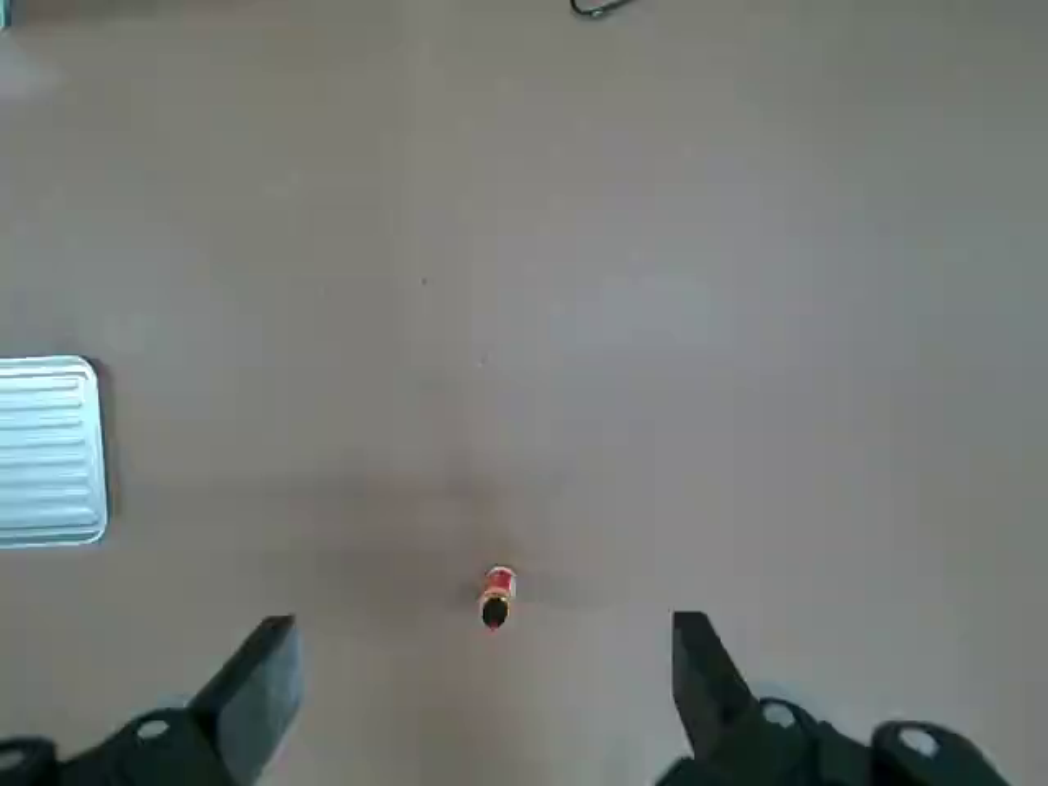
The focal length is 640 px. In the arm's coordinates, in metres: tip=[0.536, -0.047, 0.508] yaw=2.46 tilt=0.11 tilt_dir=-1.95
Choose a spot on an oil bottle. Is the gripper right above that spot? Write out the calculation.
Oil bottle: at (496, 595)
Going straight down, the gripper lands at: (535, 441)
Offset right in the picture: about -0.035 m
Offset up in the picture: about -0.135 m
Picture right, in the arm's axes = (cos(yaw), sin(yaw)) = (cos(2.46), sin(2.46)) = (-0.777, 0.630)
Picture up, in the arm's axes = (-sin(yaw), cos(yaw)) = (-0.630, -0.777)
Move = offset right * picture right + offset up * picture up = -0.035 * (-0.777, 0.630) + (-0.135) * (-0.630, -0.777) = (0.112, 0.083) m
New position = tip + move = (0.536, -0.047) + (0.112, 0.083) = (0.648, 0.036) m
Distance to move = sqrt(0.112^2 + 0.083^2) = 0.139 m
Lined up (within 0.02 m)? 0.139 >= 0.02, so no
